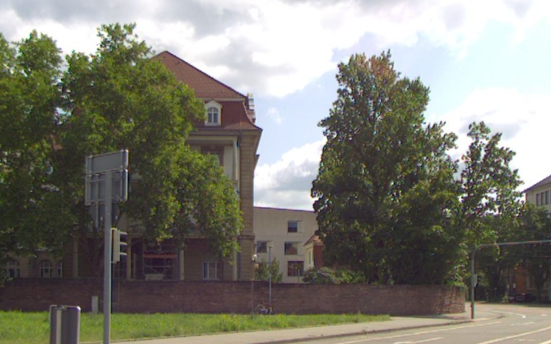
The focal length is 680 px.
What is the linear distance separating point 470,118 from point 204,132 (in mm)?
22508

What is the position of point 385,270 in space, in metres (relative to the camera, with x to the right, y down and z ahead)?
(9.72, 8.46, 60.39)

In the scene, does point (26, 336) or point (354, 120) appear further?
point (354, 120)

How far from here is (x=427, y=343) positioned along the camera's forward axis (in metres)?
19.5

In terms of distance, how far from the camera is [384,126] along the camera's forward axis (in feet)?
190

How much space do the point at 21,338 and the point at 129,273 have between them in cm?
3900

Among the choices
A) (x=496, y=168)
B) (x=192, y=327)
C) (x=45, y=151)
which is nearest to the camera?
(x=192, y=327)

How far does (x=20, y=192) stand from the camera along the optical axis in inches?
1620

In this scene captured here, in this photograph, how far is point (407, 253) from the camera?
53.4 meters

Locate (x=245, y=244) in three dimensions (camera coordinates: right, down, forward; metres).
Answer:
(-2.63, 6.14, 59.49)

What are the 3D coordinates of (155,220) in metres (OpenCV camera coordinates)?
(-7.61, 2.93, 42.35)

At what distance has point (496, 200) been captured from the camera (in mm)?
54867

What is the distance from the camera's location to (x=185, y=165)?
155 ft

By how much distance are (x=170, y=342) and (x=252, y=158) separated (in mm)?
56489

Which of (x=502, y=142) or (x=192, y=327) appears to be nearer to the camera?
(x=192, y=327)

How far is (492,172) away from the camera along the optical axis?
5811 centimetres

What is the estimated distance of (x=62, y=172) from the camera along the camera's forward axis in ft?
137

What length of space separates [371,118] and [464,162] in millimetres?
9415

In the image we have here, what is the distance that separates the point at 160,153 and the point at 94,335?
971 inches

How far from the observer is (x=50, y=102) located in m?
42.6

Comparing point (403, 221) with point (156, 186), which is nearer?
point (156, 186)

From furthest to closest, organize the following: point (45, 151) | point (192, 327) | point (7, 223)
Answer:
point (45, 151)
point (7, 223)
point (192, 327)

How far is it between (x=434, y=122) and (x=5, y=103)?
35.6 m
